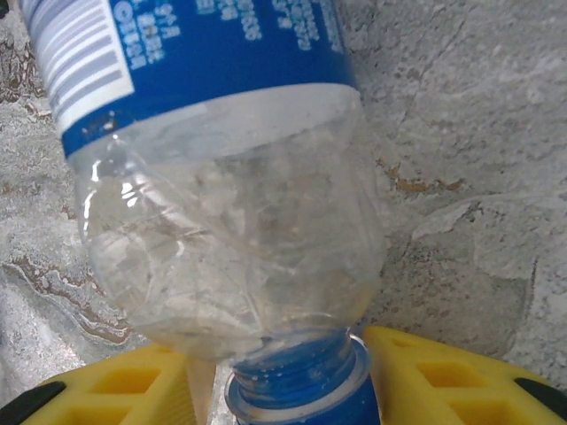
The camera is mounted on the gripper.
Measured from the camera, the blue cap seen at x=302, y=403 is 73 mm away.
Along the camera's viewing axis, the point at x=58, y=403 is 58 mm out.
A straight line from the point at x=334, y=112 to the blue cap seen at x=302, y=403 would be 61 mm long.
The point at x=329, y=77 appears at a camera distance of 66 mm.
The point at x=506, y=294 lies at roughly 77 mm from the camera.
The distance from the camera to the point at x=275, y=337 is 65 mm.
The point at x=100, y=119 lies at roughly 62 mm from the camera.
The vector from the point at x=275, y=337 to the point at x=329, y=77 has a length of 51 mm.
